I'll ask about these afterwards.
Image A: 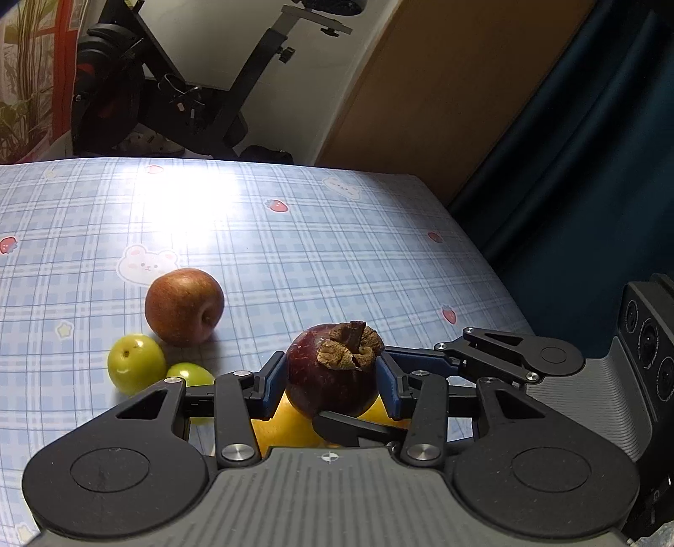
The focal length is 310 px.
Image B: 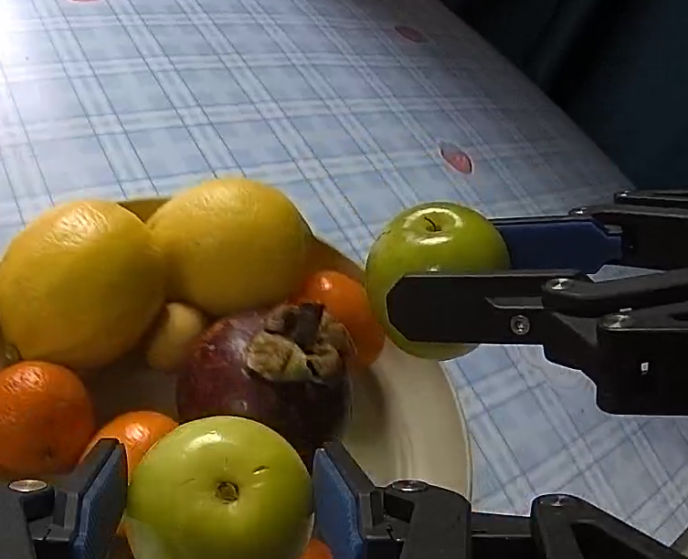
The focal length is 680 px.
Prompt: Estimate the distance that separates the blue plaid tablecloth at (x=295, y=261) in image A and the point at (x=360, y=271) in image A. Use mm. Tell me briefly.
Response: Looks like 79 mm.

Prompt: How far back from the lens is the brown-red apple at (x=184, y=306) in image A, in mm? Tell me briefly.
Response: It's about 198 mm away.

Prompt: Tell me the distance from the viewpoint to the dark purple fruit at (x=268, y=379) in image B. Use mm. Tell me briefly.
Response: It's 184 mm away.

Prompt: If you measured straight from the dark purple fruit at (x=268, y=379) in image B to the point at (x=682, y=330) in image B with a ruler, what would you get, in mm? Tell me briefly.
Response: Just about 111 mm.

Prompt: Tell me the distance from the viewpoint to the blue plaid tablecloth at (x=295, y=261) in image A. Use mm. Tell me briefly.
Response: Maybe 335 mm.

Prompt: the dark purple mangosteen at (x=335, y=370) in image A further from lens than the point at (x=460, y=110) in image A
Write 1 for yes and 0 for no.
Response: 0

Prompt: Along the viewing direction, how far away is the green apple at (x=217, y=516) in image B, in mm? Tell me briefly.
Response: Depth: 121 mm.

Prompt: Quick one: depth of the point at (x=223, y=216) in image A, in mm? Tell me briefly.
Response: The point at (x=223, y=216) in image A sits about 333 mm away.

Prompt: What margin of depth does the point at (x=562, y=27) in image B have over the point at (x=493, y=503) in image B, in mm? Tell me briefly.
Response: 353 mm behind.

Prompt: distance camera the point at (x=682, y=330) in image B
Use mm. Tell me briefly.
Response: Estimated at 113 mm.

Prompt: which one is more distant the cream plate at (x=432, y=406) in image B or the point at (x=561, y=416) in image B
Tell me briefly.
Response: It would be the point at (x=561, y=416) in image B.

